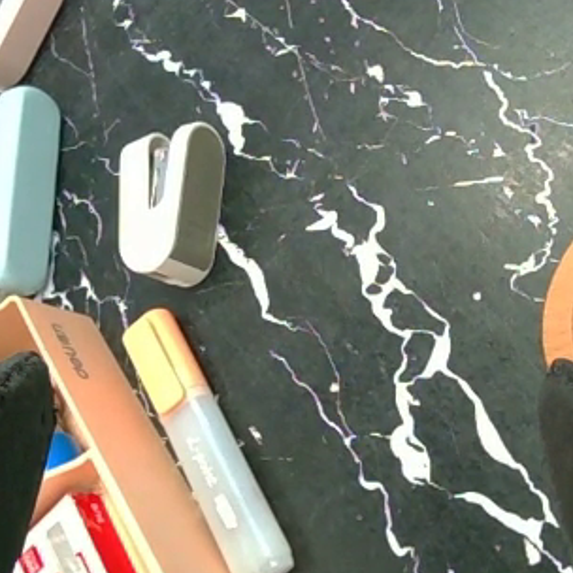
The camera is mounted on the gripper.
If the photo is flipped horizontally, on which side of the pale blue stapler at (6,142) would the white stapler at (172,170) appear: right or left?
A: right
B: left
B

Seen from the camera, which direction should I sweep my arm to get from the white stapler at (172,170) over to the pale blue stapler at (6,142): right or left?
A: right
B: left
B

